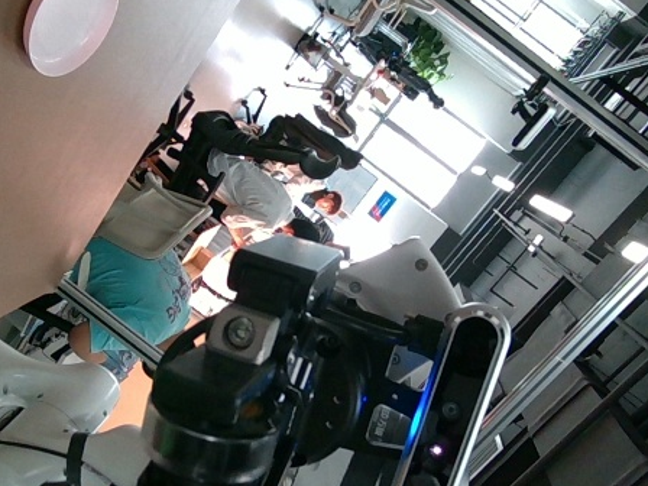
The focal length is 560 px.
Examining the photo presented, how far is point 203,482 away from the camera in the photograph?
22.6 cm

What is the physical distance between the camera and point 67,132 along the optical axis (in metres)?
1.030

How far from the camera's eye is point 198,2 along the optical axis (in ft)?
3.880

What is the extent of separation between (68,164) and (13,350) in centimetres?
42.3

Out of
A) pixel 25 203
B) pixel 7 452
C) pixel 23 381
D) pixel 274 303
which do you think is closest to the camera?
pixel 274 303

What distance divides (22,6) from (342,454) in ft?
2.334

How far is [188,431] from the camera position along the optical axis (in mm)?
221

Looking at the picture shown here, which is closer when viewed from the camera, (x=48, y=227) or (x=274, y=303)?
(x=274, y=303)

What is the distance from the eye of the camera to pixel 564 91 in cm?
126.0

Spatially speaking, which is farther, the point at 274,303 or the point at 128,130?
the point at 128,130

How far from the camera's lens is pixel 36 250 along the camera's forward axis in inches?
48.77

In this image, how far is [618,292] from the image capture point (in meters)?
1.333

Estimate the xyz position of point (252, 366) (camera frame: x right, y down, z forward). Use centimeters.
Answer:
(-3.1, 5.4, 23.9)

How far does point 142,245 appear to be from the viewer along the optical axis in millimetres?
1941

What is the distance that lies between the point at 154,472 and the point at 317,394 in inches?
4.22

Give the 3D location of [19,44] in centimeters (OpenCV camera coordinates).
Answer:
(-42.4, -27.7, 76.1)

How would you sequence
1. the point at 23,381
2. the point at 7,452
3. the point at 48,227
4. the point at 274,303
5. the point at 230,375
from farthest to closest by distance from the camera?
the point at 48,227
the point at 23,381
the point at 7,452
the point at 274,303
the point at 230,375

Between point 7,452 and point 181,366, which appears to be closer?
point 181,366

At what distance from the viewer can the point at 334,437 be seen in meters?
0.314

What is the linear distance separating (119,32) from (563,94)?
0.919 metres

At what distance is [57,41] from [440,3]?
32.46 inches

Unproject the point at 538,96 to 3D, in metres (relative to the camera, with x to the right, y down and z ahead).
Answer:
(0.498, -0.340, 1.367)

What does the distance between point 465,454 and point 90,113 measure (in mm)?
1004
